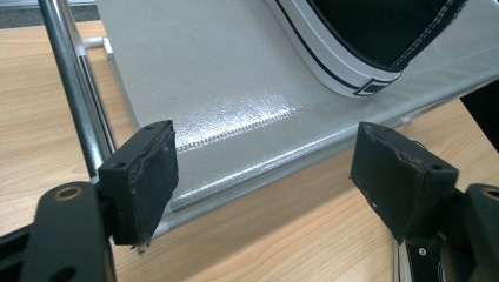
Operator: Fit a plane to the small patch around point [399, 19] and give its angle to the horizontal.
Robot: ~78 deg
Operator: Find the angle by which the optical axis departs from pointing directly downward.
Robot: ~27 deg
